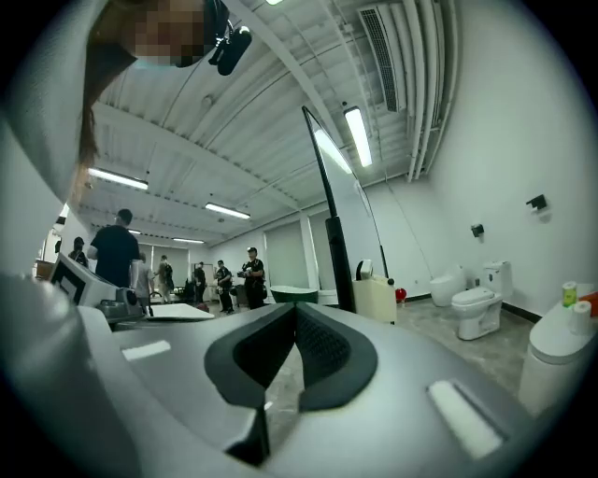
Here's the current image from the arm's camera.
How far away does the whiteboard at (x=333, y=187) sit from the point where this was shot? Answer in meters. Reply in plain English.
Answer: Roughly 0.41 m.
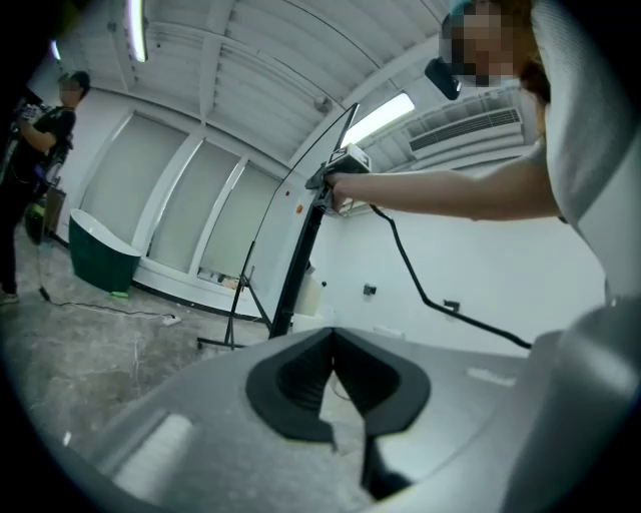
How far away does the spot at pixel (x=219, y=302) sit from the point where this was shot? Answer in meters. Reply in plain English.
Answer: Roughly 1.76 m.
